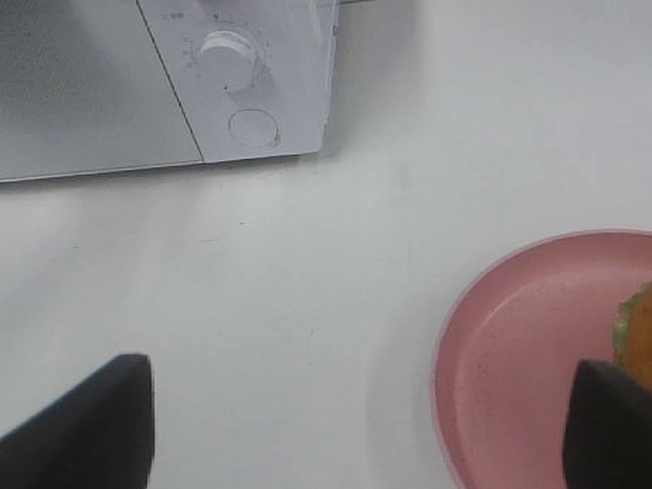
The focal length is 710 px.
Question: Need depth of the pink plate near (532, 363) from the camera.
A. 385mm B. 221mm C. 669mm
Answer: A

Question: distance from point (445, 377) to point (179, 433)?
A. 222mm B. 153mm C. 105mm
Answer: B

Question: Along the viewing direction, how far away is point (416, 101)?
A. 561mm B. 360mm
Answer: A

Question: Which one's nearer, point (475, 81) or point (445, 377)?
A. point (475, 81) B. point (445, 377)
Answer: B

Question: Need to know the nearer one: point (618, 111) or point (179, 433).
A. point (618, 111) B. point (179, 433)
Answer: B

